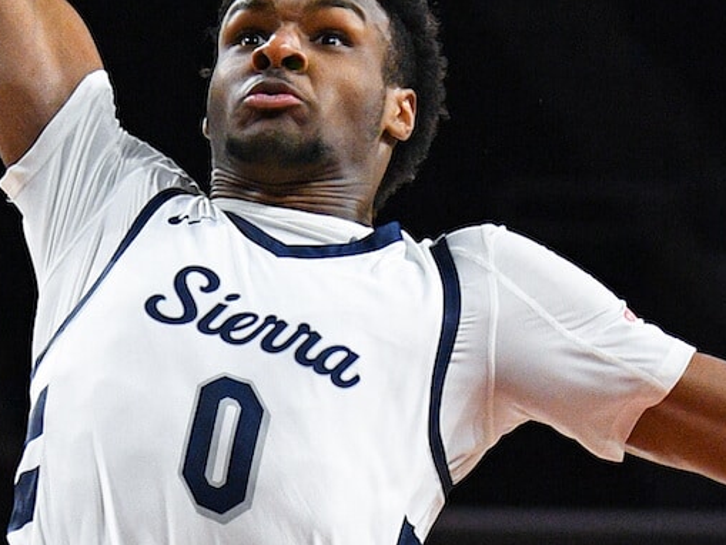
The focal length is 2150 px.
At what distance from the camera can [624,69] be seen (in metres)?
12.8

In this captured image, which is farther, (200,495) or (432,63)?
(432,63)

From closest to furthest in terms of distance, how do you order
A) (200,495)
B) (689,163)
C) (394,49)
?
(200,495) → (394,49) → (689,163)

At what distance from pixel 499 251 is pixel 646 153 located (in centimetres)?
968

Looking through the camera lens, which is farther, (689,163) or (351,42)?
(689,163)

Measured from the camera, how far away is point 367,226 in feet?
9.74

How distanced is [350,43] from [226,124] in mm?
207

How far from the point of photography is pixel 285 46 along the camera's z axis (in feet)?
9.38

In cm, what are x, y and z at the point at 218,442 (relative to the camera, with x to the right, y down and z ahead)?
(-17, 20, 257)

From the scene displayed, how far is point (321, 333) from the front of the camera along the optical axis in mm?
2674

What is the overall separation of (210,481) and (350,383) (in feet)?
0.71

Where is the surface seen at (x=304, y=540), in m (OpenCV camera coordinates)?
(-0.07, 0.31, 2.54)

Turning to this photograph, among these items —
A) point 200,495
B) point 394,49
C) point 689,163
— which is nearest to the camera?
point 200,495

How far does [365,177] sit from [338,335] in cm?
36

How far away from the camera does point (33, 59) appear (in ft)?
9.67

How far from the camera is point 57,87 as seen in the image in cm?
294

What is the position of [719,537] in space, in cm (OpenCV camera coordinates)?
(132, 98, 798)

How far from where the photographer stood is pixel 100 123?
2.91m

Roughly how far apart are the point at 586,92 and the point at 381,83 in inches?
393

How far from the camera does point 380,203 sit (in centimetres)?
313

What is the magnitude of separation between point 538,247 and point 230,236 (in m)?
0.40

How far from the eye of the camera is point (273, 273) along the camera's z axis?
8.97 ft

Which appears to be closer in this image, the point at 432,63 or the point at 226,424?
the point at 226,424
